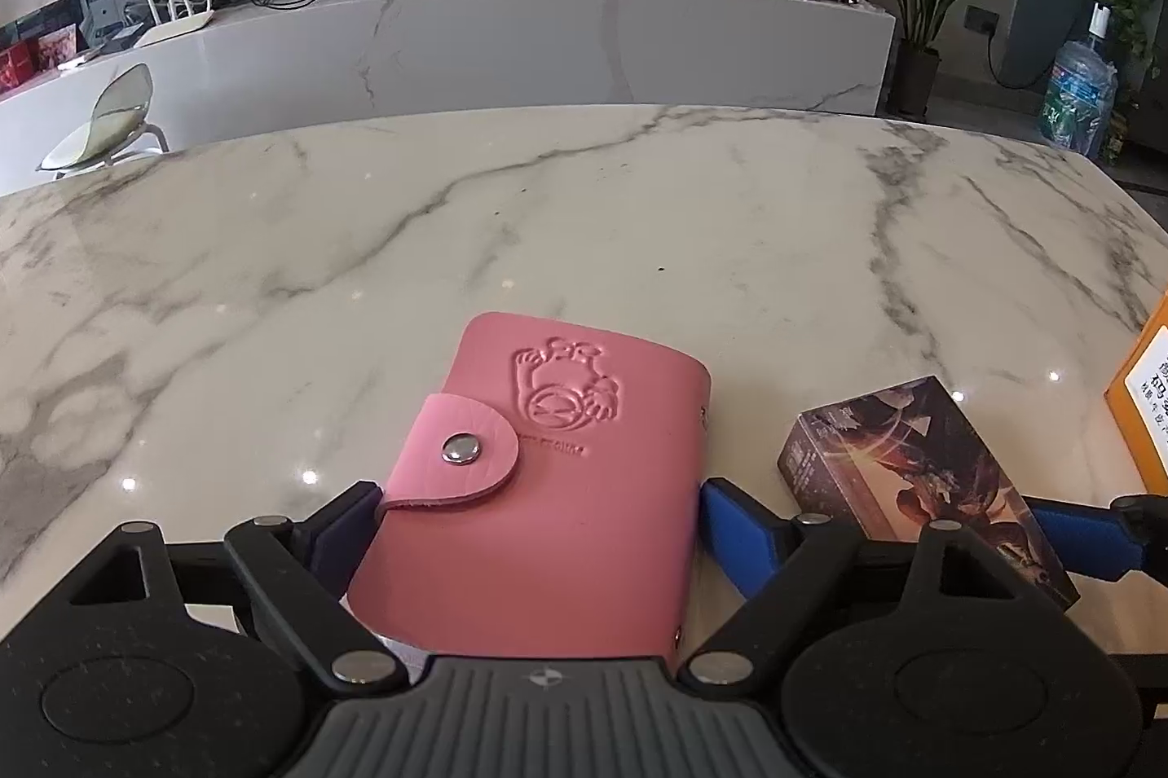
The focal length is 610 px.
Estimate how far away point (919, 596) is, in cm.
6.8
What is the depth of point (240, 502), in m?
0.158
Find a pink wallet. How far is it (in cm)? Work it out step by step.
Location: (543, 490)
Opposite edges: (394, 468), (695, 523)
Size in the image = √((695 - 394)² + (523 - 468)²) = 306 px
Real size ≈ 7.2 cm
Depth = focal length · real size / size in the image = 610 · 7.2 / 306 = 14.4 cm
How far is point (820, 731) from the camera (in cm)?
4.6
